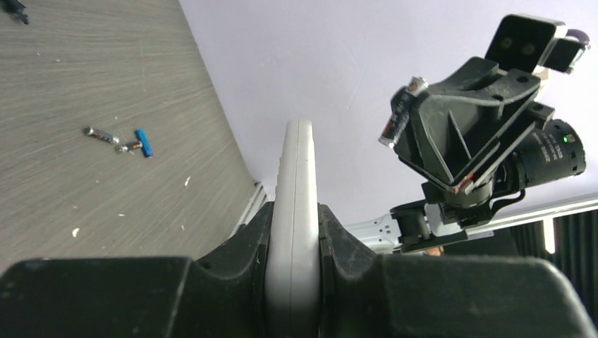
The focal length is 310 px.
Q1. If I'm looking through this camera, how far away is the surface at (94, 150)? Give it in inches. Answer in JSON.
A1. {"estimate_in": 14.7}

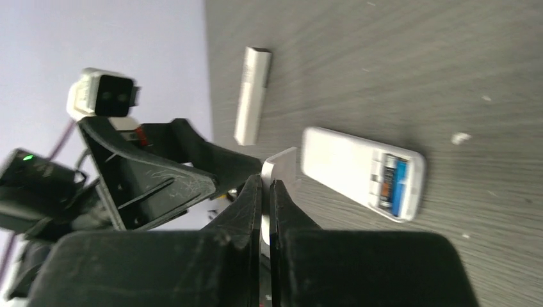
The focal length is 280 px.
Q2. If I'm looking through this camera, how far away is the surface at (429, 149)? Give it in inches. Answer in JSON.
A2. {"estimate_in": 7.7}

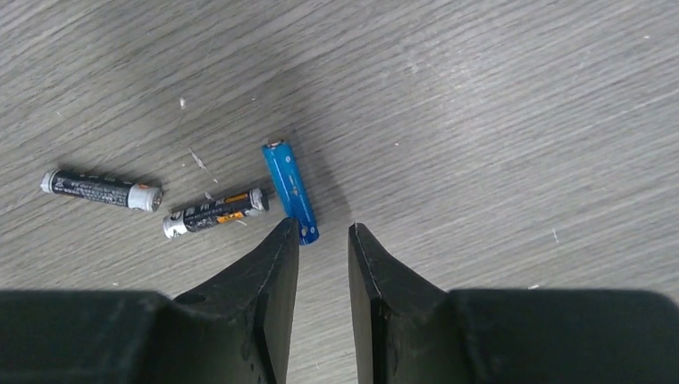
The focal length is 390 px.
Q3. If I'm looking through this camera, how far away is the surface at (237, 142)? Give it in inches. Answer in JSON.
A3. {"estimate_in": 5.8}

